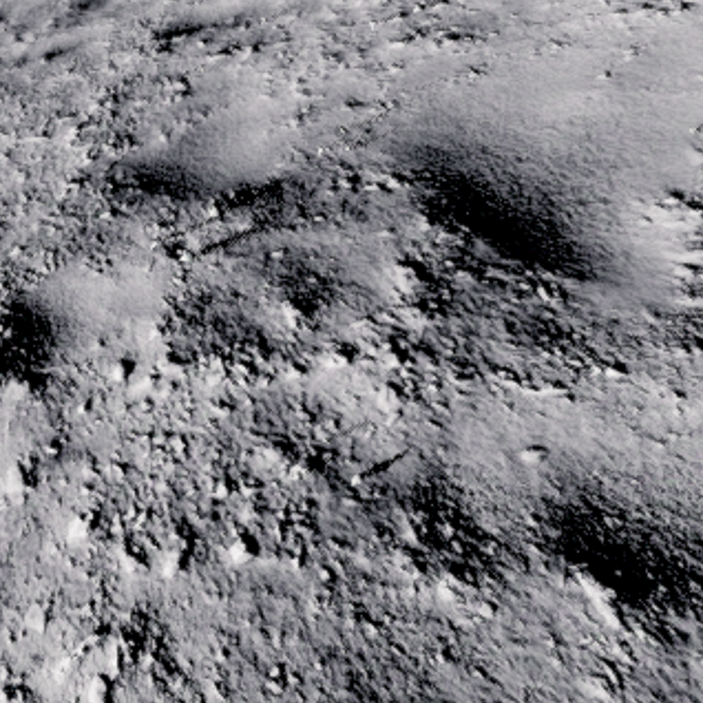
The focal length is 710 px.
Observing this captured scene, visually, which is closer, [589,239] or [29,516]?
[29,516]

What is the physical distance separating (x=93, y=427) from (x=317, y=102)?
2.16 m

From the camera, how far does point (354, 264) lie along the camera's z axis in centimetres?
270

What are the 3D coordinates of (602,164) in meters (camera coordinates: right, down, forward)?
(0.88, -0.69, 2.77)

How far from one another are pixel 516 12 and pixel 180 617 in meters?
3.36

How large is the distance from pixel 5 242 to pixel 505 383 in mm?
2688

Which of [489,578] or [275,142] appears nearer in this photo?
[489,578]

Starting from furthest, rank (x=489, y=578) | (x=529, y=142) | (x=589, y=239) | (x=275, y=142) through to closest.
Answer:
(x=275, y=142), (x=529, y=142), (x=589, y=239), (x=489, y=578)

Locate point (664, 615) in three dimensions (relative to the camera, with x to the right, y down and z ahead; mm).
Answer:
(632, 547, 1681)

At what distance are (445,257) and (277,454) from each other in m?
0.97

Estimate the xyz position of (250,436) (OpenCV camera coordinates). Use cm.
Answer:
(-33, 26, 222)

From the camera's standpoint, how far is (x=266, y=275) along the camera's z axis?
2.77 meters

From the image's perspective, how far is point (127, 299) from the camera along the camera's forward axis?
9.38 feet

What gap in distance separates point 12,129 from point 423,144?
124 inches

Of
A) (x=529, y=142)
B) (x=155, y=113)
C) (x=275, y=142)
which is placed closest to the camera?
(x=529, y=142)

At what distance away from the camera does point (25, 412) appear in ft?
8.23

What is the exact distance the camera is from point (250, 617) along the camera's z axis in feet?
5.96

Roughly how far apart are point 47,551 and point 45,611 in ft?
0.64

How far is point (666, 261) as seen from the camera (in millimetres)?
2381

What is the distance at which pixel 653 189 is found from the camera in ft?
8.59

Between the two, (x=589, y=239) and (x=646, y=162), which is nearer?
(x=589, y=239)

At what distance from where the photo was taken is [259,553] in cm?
194

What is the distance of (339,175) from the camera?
124 inches
